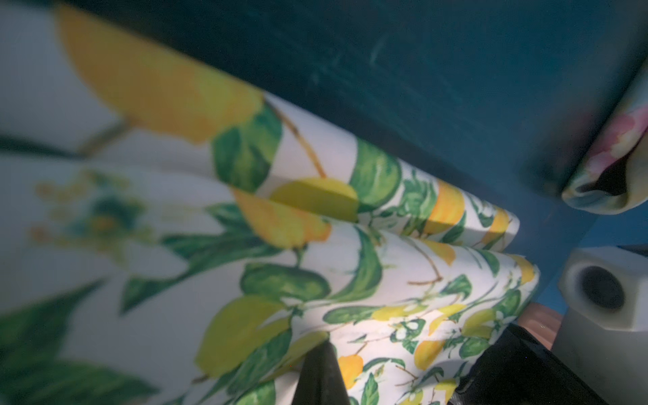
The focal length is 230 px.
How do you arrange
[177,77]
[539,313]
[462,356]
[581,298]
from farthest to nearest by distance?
[539,313]
[462,356]
[581,298]
[177,77]

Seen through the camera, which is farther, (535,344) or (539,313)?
(539,313)

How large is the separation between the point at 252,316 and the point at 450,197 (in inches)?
3.49

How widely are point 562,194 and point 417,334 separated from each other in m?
0.183

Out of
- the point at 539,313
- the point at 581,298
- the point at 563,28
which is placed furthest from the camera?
the point at 539,313

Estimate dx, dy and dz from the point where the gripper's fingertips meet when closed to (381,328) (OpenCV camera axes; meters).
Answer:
(0.028, 0.002, 0.010)

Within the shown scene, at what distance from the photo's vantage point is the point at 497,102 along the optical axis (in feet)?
0.280

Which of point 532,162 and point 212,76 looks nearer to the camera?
point 212,76

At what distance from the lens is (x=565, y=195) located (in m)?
0.185

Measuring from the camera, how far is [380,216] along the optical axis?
0.283ft

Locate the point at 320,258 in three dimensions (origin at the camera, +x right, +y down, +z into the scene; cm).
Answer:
(0.0, 1.4, 6.7)

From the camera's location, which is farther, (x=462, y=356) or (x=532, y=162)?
(x=462, y=356)

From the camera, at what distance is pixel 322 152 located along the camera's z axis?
2.51 inches

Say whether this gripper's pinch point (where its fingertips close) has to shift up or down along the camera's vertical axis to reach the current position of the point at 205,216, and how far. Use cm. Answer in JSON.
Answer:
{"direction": "up", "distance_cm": 4.9}

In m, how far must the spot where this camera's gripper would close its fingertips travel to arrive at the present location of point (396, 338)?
0.043

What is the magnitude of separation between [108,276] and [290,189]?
0.043 m

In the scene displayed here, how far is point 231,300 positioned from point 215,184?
0.028 m

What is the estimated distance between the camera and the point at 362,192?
0.253ft

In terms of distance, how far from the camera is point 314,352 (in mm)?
82

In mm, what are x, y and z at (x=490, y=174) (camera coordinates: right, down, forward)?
(80, -15, 107)

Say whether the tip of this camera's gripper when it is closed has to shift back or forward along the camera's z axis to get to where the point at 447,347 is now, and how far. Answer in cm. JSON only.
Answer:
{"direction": "forward", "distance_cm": 4.3}

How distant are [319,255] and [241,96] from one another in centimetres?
4.4

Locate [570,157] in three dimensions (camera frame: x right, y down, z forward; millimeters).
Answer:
(176, -33, 159)

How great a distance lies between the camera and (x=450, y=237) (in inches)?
4.40

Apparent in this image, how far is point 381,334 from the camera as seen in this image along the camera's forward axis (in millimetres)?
107

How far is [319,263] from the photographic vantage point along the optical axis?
67mm

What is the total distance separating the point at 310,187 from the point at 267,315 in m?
0.038
